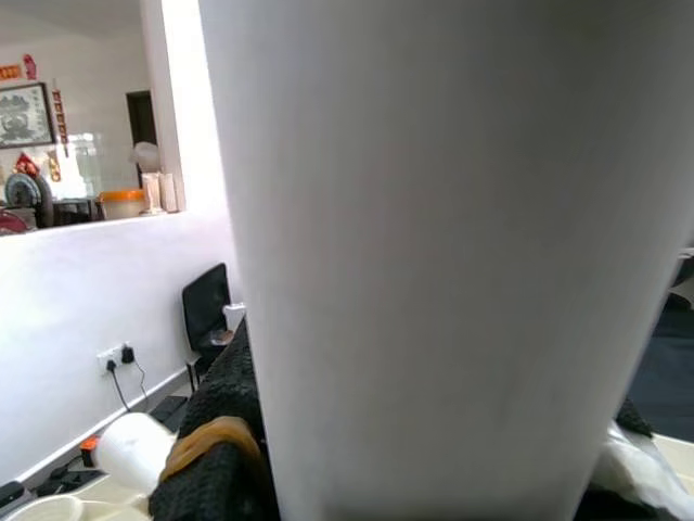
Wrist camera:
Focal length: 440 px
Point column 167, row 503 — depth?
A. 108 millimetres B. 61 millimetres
B.
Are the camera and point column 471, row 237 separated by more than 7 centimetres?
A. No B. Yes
A.
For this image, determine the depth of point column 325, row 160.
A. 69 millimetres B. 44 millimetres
B.
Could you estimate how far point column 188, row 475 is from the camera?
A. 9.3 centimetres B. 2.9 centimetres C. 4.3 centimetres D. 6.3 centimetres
D.
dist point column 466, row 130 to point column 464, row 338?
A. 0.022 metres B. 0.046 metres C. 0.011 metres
A.
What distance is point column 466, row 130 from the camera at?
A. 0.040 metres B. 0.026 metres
A.
